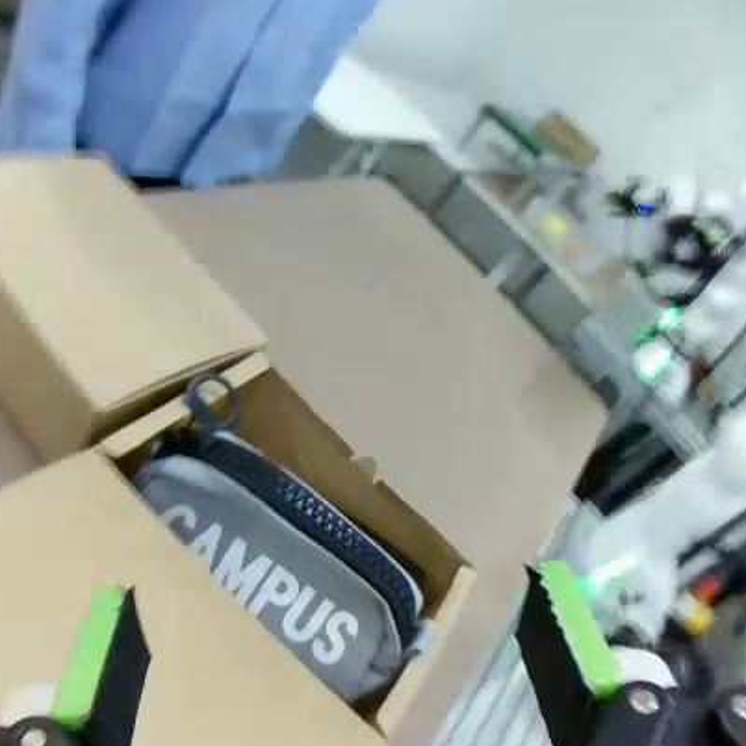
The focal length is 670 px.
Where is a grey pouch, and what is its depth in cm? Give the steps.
Pixel: (271, 540)
Opposite edges: (174, 433), (400, 668)
Size in pixels = √((400 - 174)² + (668 - 433)²) = 326 px
Physical size ≈ 20.8 cm
Depth = focal length · physical size / size in pixels = 670 · 20.8 / 326 = 42.7 cm
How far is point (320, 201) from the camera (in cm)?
96.4
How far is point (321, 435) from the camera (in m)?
0.53
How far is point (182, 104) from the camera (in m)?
0.74
